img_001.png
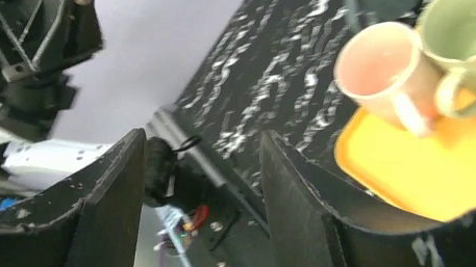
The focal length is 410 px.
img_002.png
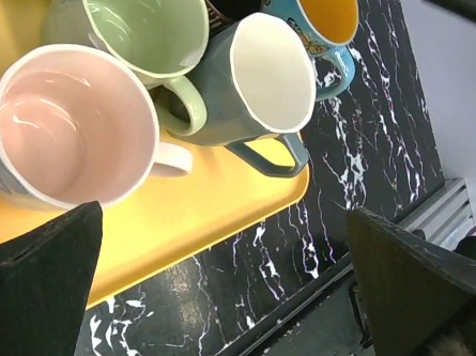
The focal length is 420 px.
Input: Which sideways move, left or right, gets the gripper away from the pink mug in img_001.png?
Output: Left
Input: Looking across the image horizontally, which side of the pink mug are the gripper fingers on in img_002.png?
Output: Right
